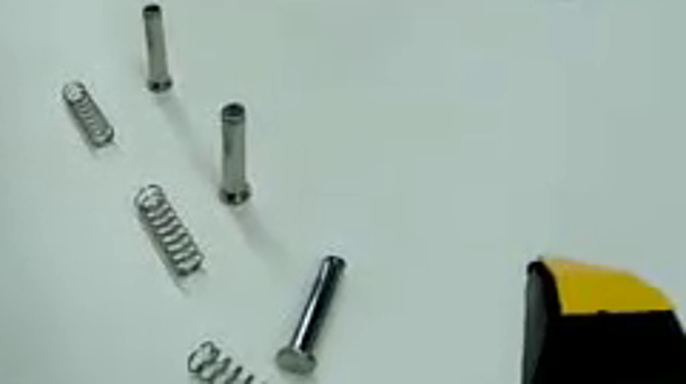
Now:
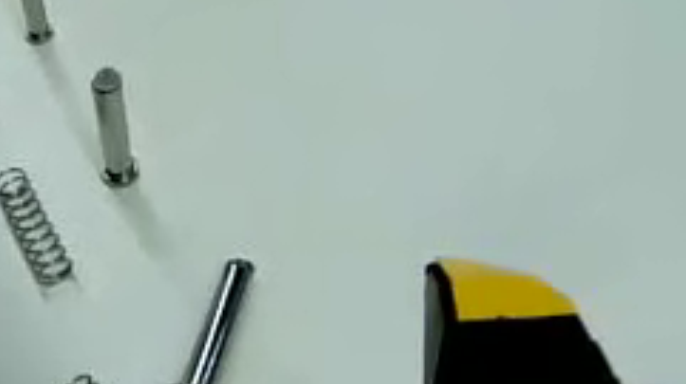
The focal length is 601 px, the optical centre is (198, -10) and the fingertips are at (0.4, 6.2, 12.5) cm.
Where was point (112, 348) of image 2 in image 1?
[231, 324]
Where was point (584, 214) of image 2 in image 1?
[633, 228]
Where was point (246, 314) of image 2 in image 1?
[338, 298]
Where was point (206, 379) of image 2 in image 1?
[306, 347]
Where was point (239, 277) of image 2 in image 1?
[333, 270]
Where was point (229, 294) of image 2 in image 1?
[324, 282]
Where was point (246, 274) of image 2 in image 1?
[338, 268]
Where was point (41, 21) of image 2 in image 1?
[163, 73]
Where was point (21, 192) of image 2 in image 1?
[159, 205]
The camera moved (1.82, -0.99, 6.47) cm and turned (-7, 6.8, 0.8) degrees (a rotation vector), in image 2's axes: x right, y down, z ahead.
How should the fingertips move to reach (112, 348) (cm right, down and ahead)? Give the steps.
Same point in image 1: (231, 324)
Lens distortion: large, but it has little effect on this depth
With the camera's turn undone = (231, 324) rotated by (7, -6.8, -0.8) degrees = (164, 234)
Disparity in y = 234 - 348 = -114 px
Pixels from centre = 234 - (-10) = 244 px
Depth = (focal length * move down - pixels from centre * move ahead) / disparity = (601 * (-0.99) - 244 * 6.47) / (-114) = (-594.99 - 1578.68) / (-114) = -2173.67 / (-114) = 19.1 cm
Right of the camera ~ -3.2 cm
Down from the camera ~ 13.2 cm
From the fingertips = (right, down, depth) - fingertips = (-3.2, 13.2, 19.1) - (0.4, 6.2, 12.5) = (-3.6, 7.0, 6.6) cm
Between the fingers? no
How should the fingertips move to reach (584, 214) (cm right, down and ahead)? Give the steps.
Same point in image 1: (633, 228)
Lens distortion: too large to triangulate
Estimated depth ~ 21.6 cm
Right of the camera ~ 17.4 cm
Down from the camera ~ 10.1 cm
From the fingertips = (right, down, depth) - fingertips = (17.4, 10.1, 21.6) - (0.4, 6.2, 12.5) = (17.0, 3.9, 9.1) cm
Between the fingers? no
